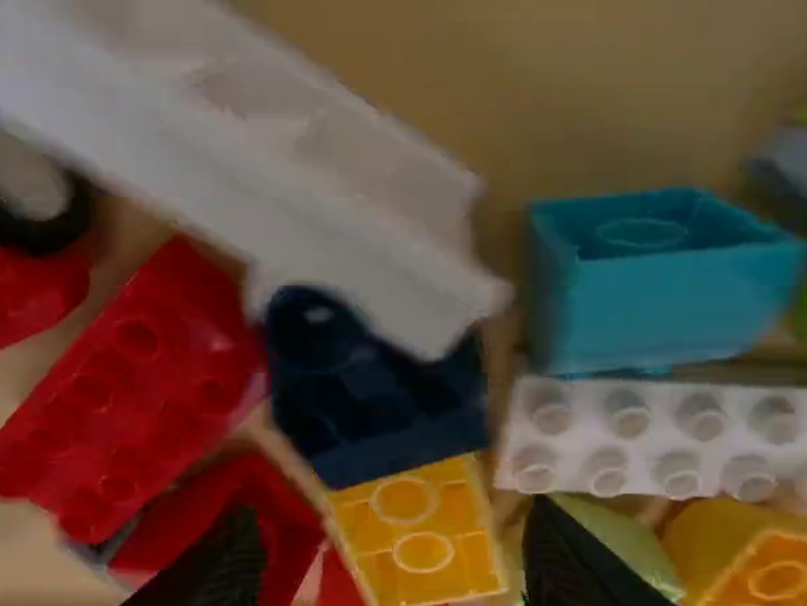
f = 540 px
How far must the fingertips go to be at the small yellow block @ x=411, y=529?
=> I estimate 20 millimeters.
